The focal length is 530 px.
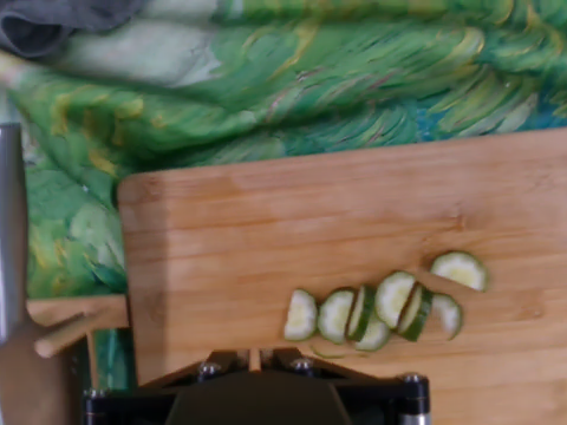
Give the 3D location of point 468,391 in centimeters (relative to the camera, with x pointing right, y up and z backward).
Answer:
(12.0, -11.6, -35.1)

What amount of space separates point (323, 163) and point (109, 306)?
171mm

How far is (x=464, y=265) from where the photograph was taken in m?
0.34

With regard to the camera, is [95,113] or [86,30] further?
[86,30]

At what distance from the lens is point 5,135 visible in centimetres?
27.4

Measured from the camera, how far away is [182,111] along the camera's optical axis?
341 mm

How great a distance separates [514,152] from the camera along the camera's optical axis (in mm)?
344

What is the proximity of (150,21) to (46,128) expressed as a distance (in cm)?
9.9

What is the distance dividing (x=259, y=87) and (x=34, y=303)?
20.9 cm

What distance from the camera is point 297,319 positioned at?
346 mm

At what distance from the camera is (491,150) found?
345mm

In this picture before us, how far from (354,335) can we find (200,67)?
0.20 meters

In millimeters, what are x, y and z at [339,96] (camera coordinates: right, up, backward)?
(36, 74, -343)

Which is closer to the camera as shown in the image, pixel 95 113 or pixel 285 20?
pixel 95 113

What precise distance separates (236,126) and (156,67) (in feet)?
0.24

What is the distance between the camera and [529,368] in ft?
1.15

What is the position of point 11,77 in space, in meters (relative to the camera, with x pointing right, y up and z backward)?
(-0.168, 0.083, -0.325)

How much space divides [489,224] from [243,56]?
0.19m

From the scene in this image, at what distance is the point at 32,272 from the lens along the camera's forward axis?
364 mm

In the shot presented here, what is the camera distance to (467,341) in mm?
350
